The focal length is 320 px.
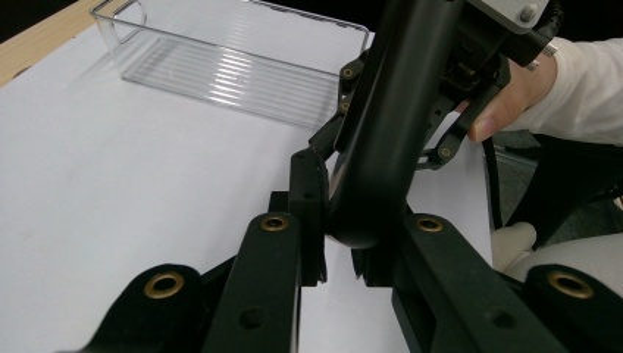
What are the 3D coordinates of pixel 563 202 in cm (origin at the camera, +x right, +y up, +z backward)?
(35.6, -3.6, -44.7)

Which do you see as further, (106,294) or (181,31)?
(181,31)

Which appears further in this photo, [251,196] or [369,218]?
[251,196]

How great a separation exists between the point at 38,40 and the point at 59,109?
0.17 meters

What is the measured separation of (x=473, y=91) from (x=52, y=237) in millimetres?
314

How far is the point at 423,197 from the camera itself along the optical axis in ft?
1.01

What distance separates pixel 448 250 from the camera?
67 millimetres

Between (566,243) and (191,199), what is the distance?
14.28 inches

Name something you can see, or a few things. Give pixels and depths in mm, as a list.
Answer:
- black curved bar [388, 124]: 75 mm

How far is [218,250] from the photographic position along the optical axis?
0.817 ft

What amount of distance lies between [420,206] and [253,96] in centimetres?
21.6

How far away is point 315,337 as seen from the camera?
0.22 metres

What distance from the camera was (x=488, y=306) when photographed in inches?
2.05

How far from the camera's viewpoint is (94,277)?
0.743ft

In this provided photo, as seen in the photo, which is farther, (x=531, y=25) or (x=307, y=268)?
(x=531, y=25)

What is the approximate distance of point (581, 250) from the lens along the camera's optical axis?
29.6cm

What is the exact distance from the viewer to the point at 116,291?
222mm

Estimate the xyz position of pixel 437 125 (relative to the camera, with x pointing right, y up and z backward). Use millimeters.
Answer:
(74, 30, -187)
